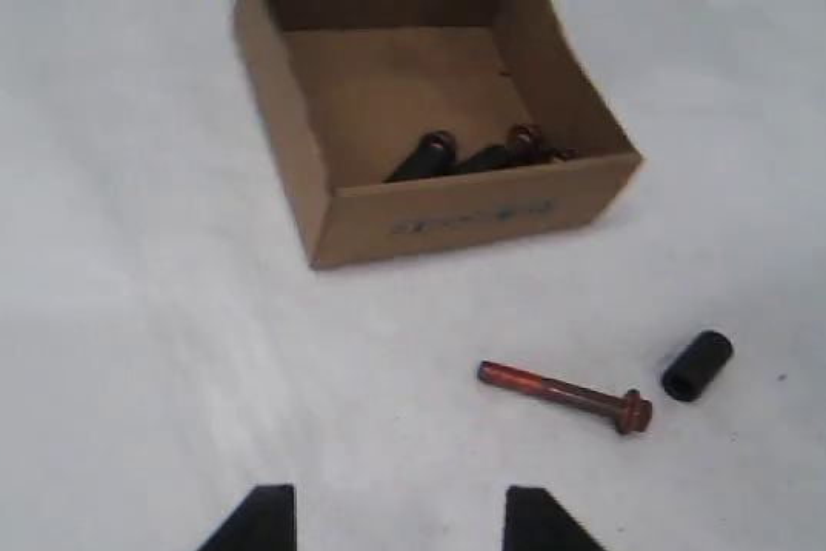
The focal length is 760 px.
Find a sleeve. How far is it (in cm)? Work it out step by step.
Location: (697, 365)
Endpoints: (670, 397), (723, 335)
Size in pixels = sqrt((723 - 670)^2 + (397 - 335)^2) = 82 px
Physical size ≈ 3.7 cm
Depth = focal length * physical size / size in pixels = 760 * 3.7 / 82 = 34.3 cm
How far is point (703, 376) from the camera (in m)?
0.33
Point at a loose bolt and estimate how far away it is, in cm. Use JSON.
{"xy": [563, 396], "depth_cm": 31.5}
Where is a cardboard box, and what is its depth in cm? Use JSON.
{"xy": [432, 216], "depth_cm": 32.4}
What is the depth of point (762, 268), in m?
0.39
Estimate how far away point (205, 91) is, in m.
0.36
